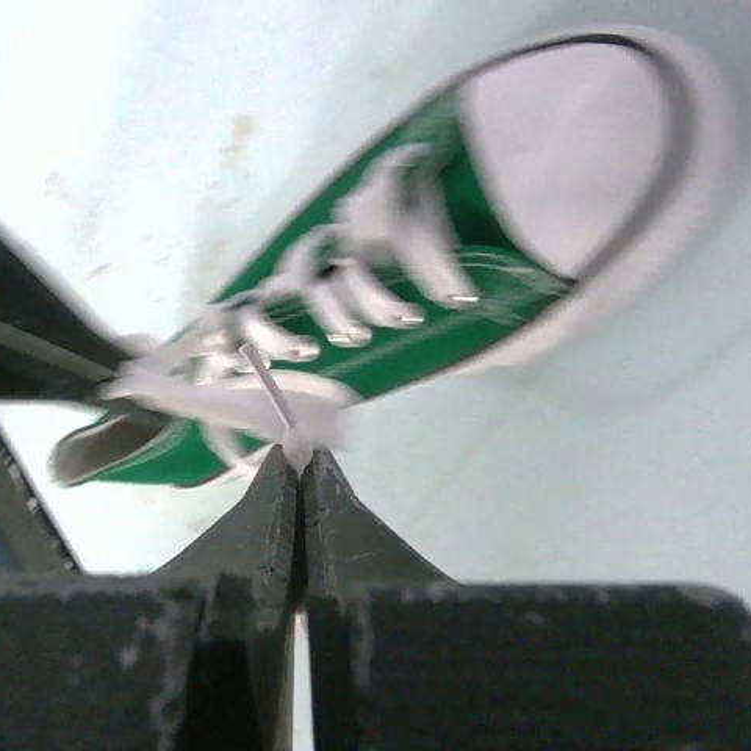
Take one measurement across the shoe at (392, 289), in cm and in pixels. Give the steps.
Real size ≈ 25.2 cm
Endpoints: (106, 480), (717, 73)
Apparent size = √((717 - 106)² + (480 - 73)²) = 734 px
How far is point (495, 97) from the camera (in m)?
0.19
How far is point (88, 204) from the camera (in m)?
0.38
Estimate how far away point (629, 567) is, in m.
0.22
